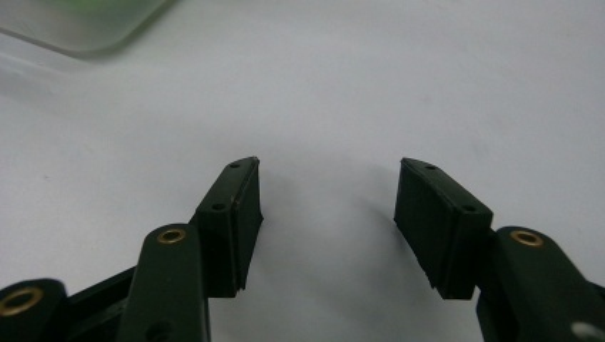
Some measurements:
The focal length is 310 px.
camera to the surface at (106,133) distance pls 12.2 cm
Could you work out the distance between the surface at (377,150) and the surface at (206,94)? 7.7 cm
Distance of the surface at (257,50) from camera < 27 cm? yep
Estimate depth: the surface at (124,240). 10.1 cm
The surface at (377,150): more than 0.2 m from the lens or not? nope
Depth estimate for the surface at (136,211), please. 10.7 cm
